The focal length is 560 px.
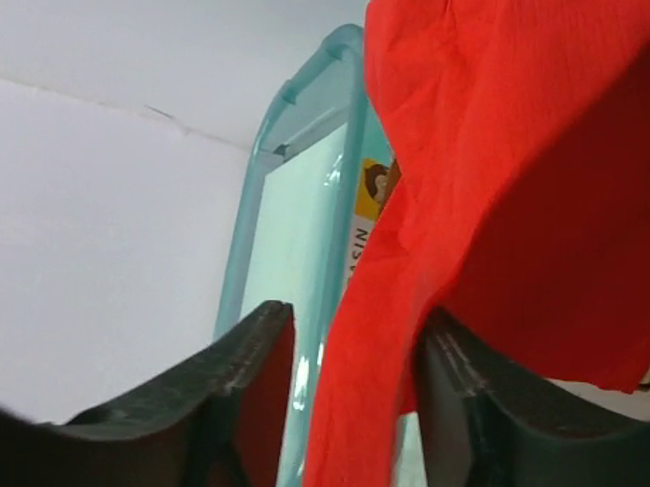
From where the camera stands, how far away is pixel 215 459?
70 mm

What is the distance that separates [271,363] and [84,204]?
2.319 feet

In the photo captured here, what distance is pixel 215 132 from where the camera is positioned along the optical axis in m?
0.803

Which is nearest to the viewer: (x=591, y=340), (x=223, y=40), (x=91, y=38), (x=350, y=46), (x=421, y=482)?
(x=591, y=340)

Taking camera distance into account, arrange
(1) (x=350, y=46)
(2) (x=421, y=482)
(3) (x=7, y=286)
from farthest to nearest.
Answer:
1. (3) (x=7, y=286)
2. (1) (x=350, y=46)
3. (2) (x=421, y=482)

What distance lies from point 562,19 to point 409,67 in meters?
0.048

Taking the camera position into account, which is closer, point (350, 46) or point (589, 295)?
point (589, 295)

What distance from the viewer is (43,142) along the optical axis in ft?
2.393

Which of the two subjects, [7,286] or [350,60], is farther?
[7,286]

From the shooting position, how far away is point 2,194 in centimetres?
70.6

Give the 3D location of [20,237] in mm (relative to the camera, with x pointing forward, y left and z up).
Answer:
(711, 380, 8)

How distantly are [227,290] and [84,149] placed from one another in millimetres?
344

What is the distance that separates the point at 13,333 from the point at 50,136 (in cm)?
25.2

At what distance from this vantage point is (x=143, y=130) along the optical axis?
0.784 m

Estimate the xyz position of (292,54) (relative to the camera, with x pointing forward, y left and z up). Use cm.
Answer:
(54.5, 3.1, 18.5)

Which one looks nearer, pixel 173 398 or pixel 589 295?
pixel 173 398

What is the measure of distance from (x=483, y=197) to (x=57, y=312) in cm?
71.2

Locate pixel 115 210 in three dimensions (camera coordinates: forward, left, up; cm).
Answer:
(76.1, 28.1, 4.5)

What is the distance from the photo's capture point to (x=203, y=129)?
2.632 feet

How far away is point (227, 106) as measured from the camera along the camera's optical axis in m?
0.706

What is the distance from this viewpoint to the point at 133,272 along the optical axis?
765 mm

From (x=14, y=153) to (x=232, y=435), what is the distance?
751mm

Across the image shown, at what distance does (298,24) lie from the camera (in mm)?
488
